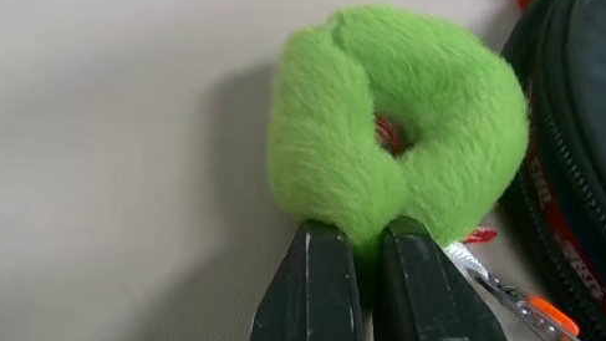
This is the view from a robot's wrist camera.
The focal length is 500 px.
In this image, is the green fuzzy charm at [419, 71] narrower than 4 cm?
no
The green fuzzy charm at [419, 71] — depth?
9.9 cm
